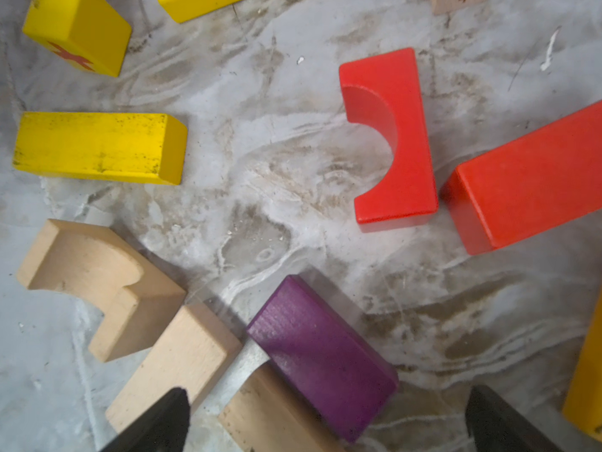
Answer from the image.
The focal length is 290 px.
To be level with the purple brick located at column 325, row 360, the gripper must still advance 1.8 cm.
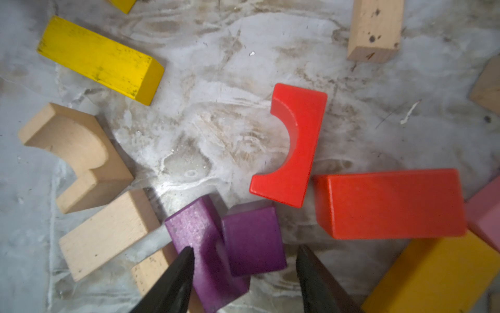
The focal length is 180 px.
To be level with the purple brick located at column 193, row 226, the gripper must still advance 1.5 cm.
